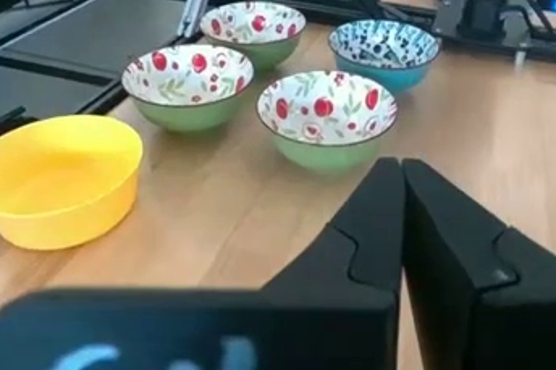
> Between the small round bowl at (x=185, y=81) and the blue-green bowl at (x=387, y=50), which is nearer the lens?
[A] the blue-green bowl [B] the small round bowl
[B]
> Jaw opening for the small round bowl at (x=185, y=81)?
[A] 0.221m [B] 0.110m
[B]
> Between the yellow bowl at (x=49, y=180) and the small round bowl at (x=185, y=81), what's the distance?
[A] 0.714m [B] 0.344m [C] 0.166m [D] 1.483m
[C]
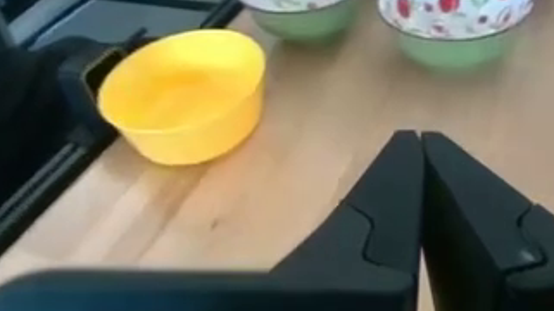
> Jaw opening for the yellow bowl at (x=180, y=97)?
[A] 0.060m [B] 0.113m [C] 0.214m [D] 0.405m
[B]
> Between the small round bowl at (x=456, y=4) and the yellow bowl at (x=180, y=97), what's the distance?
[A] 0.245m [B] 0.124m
[A]
